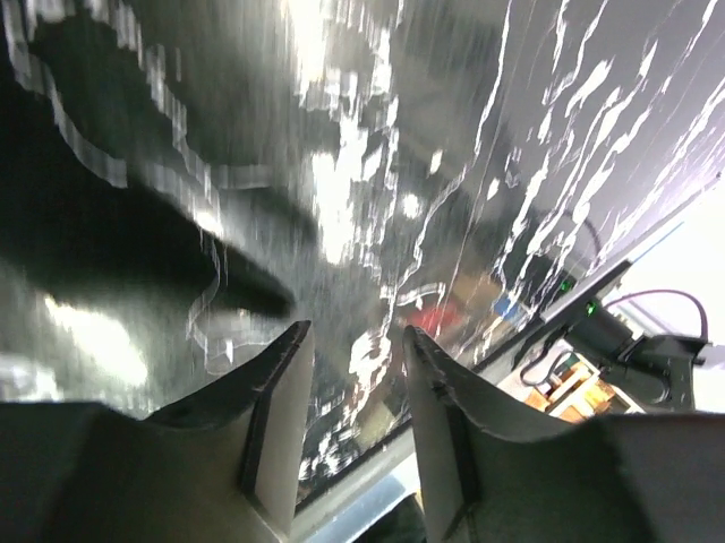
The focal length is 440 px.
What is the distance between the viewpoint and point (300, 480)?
0.30 m

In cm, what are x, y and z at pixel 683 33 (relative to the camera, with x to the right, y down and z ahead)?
(14.0, -10.7, 19.2)

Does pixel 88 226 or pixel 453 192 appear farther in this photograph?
pixel 453 192

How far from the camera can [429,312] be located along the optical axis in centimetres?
23.4

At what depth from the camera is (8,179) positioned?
0.227 feet

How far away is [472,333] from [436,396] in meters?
0.24

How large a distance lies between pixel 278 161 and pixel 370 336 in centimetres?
12.1

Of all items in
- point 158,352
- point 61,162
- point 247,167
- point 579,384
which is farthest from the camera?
point 579,384

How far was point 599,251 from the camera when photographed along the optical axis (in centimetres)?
41.5

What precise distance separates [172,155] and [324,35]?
0.04m

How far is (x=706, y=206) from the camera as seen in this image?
25.69 inches

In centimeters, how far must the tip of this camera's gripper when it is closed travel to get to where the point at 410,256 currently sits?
4.3

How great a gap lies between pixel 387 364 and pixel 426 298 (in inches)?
2.14

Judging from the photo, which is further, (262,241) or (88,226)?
(262,241)

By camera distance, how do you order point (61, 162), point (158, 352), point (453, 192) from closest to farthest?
1. point (61, 162)
2. point (158, 352)
3. point (453, 192)

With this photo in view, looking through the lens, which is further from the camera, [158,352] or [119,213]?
[158,352]

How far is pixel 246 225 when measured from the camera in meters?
0.11

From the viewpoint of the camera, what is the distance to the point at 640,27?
164 mm

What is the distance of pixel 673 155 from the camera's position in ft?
1.11

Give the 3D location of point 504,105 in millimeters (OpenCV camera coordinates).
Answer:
(46, -55, 143)

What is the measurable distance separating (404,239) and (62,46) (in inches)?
4.62

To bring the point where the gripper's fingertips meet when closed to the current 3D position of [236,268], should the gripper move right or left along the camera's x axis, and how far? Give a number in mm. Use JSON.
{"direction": "left", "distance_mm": 32}

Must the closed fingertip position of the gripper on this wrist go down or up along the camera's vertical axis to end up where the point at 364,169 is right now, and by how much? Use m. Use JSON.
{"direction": "up", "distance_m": 0.049}

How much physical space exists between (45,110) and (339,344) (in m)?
0.14

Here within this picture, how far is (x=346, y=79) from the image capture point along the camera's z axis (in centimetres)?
9.7

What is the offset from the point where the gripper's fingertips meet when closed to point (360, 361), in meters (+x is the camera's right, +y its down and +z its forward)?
(0.000, 0.023, 0.071)

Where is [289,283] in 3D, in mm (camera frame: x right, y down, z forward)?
(-23, 2, 136)
